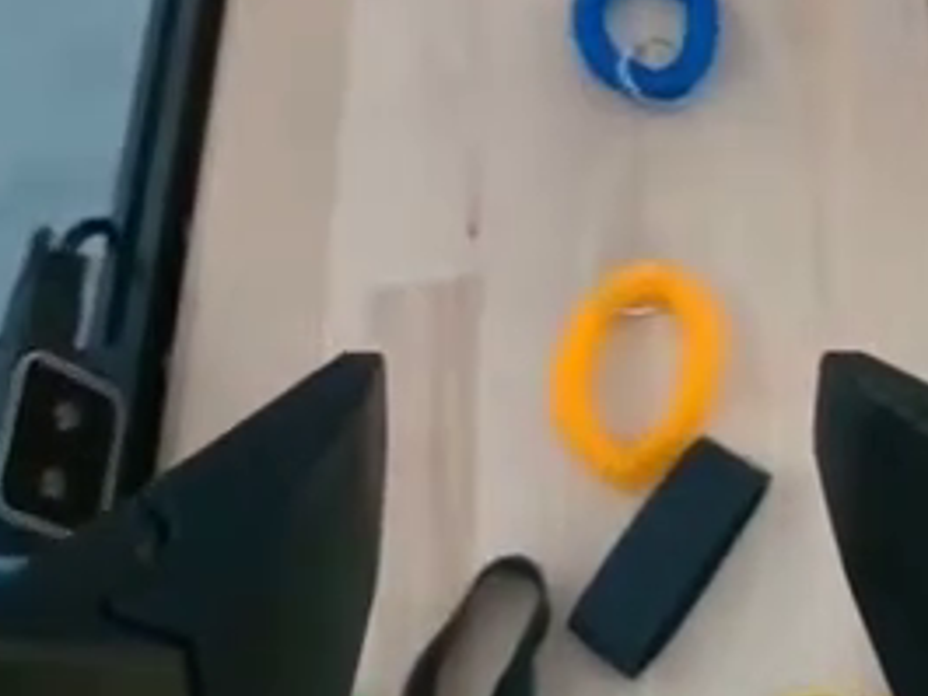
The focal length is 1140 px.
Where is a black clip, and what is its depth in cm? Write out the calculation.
Position in the image: (670, 550)
Edges: (601, 655), (735, 454)
Apparent span = sqrt((735 - 601)^2 + (655 - 454)^2) = 242 px
Real span ≈ 5.7 cm
Depth = focal length * real span / apparent span = 1140 * 5.7 / 242 = 26.9 cm
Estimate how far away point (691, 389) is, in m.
0.294
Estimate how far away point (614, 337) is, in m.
0.310
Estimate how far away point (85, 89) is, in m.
1.536
